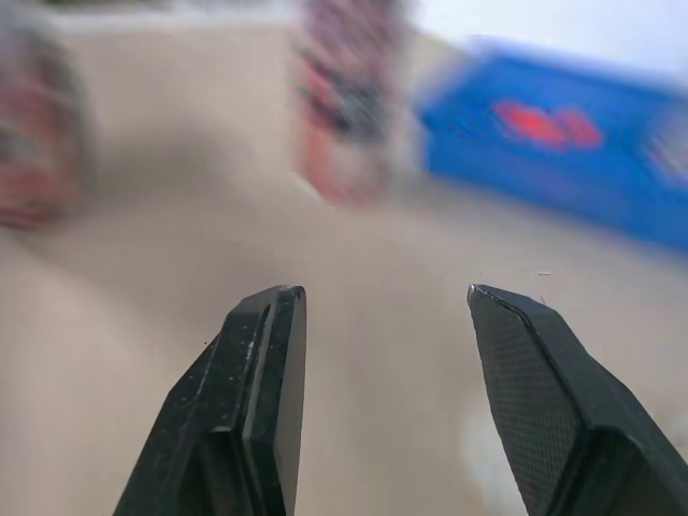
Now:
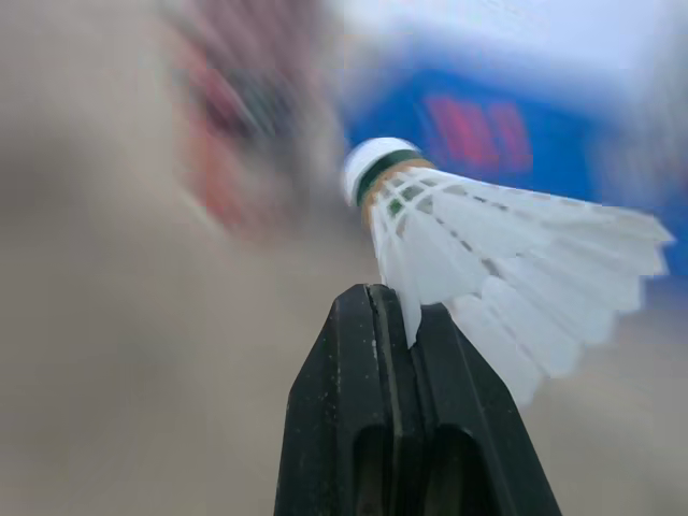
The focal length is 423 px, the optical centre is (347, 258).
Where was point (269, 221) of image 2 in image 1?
[361, 199]
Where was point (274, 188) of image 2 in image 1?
[366, 171]
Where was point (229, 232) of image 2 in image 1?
[331, 208]
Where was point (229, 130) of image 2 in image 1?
[334, 127]
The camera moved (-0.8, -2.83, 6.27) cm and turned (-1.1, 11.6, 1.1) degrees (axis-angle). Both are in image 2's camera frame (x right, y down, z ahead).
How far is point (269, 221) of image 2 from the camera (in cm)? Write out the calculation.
Match in image 1: (361, 199)
Lens distortion: small
With the camera's turn undone = (361, 199) rotated by (1.1, -11.6, -1.1) degrees = (273, 190)
Parallax in y = 190 - 221 = -31 px
Pixels from centre = 190 - 258 = -68 px
Depth = (focal length * move down - pixels from centre * move ahead) / parallax = (423 * (-2.83) - (-68) * 6.27) / (-31) = (-1197.09 - (-426.36)) / (-31) = -770.73 / (-31) = 24.9 cm
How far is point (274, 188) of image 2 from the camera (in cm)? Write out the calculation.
Match in image 1: (366, 171)
Lens distortion: small
With the camera's turn undone = (366, 171) rotated by (1.1, -11.6, -1.1) degrees = (278, 162)
Parallax in y = 162 - 188 = -26 px
Pixels from centre = 162 - 258 = -96 px
Depth = (focal length * move down - pixels from centre * move ahead) / parallax = (423 * (-2.83) - (-96) * 6.27) / (-26) = (-1197.09 - (-601.92)) / (-26) = -595.17 / (-26) = 22.9 cm
